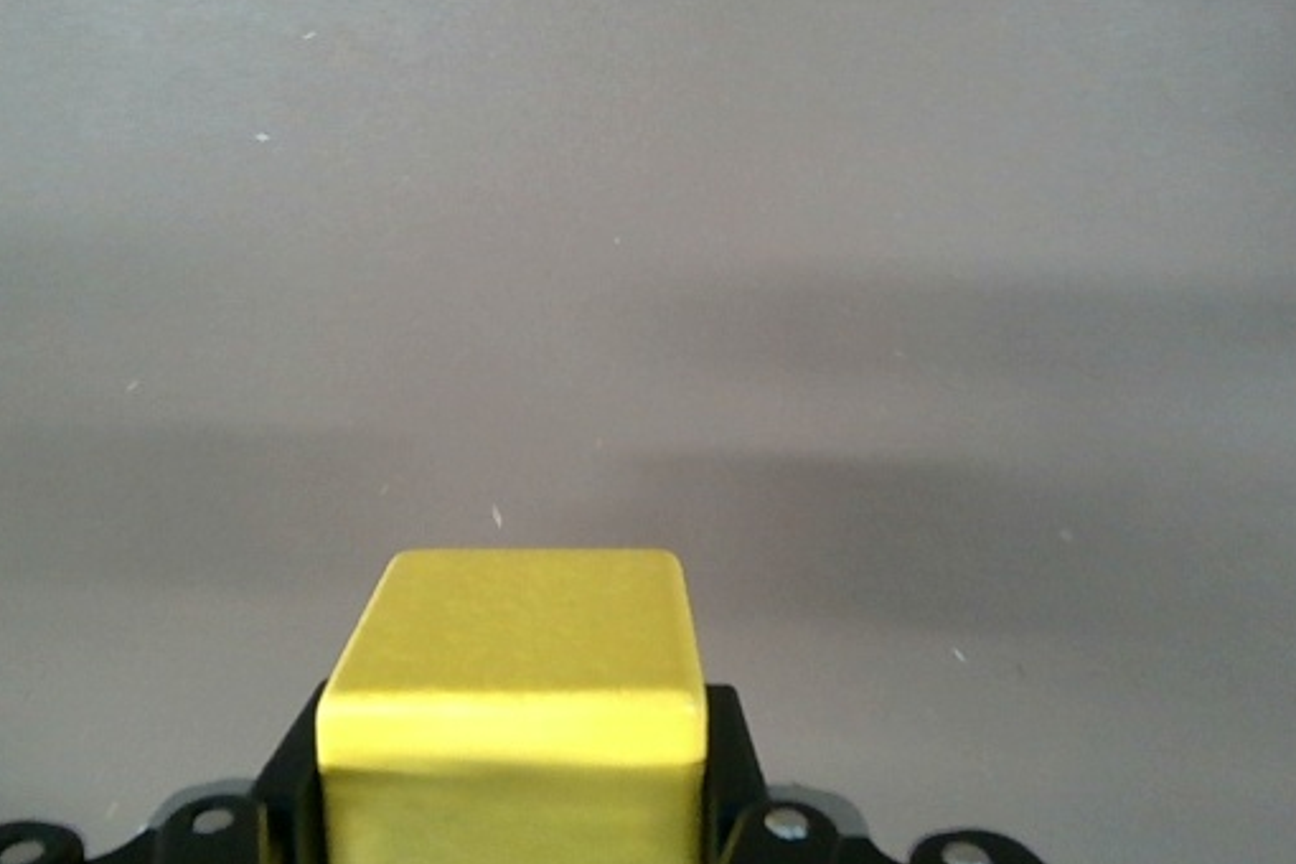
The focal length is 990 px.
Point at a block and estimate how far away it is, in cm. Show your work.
Location: (509, 717)
Endpoints: (321, 767), (702, 767)
Size in pixels = 702 - 321 = 381 px
Actual size ≈ 4.7 cm
Distance = focal length × actual size / size in pixels = 990 × 4.7 / 381 = 12.2 cm
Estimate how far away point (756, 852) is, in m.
0.109
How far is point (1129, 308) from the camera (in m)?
0.307
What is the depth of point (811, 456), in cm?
32.3
